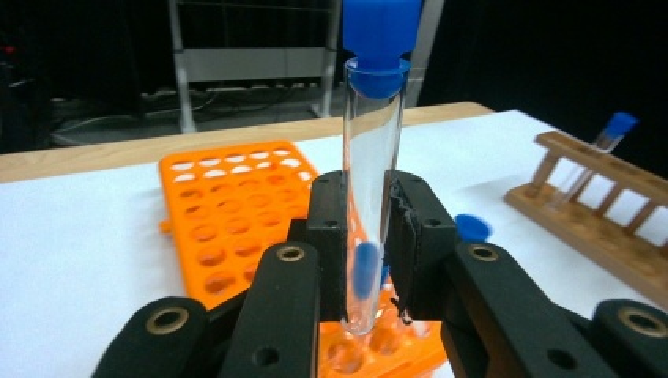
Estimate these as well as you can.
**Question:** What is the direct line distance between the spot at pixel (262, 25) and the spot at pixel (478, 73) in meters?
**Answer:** about 1.24 m

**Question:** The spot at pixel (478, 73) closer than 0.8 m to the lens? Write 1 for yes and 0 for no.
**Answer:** 0

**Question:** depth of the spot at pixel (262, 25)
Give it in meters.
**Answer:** about 1.95 m

